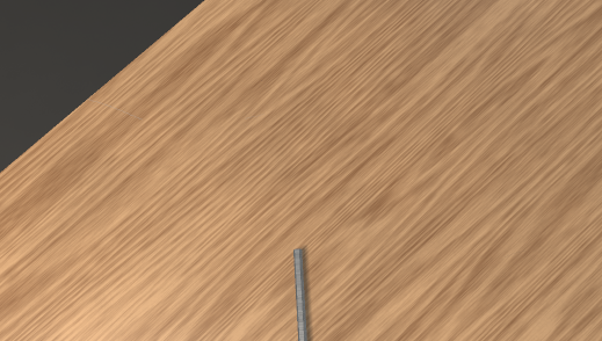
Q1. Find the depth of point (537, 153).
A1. About 24.9 cm

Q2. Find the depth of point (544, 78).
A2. About 25.9 cm

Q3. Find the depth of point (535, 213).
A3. About 24.1 cm

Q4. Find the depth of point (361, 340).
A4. About 23.9 cm

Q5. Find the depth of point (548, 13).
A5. About 26.9 cm

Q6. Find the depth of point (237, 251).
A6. About 26.2 cm

